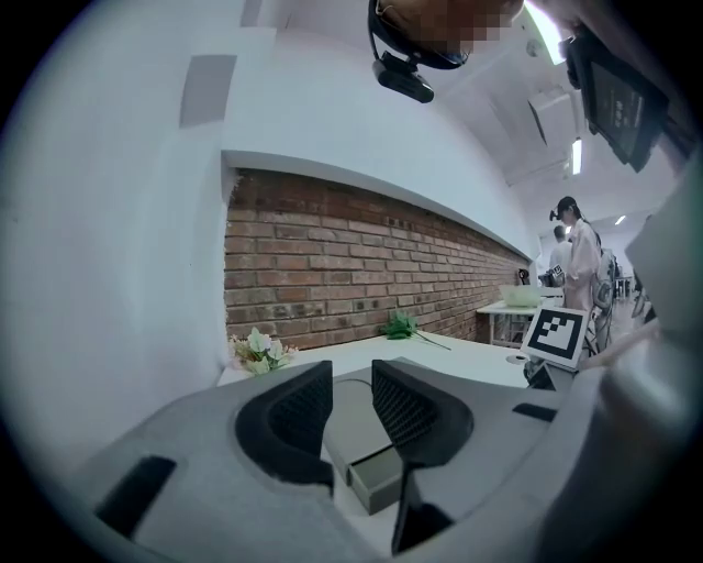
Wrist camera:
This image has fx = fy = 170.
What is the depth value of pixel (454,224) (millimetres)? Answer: Pixel (454,224) sits about 1118 millimetres away.
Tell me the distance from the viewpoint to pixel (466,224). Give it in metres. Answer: Maybe 1.090 metres.
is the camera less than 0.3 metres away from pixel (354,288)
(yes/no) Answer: no
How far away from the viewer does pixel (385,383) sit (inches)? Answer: Roughly 3.2 inches.
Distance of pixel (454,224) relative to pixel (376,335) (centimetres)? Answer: They're about 103.8 centimetres apart.
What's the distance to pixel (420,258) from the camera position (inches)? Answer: Its depth is about 35.1 inches.
